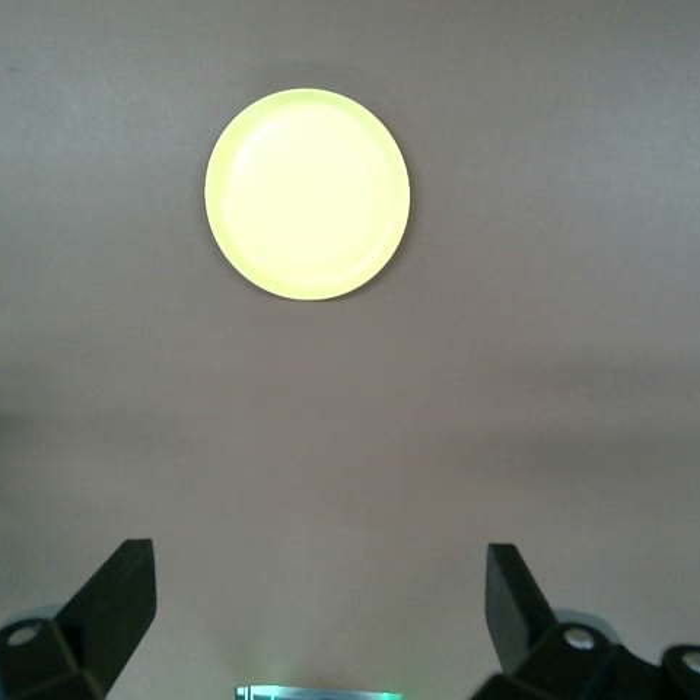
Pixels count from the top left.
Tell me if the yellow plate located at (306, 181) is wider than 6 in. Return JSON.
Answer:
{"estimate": true}
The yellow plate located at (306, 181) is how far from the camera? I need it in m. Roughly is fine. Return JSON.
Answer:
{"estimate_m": 0.52}
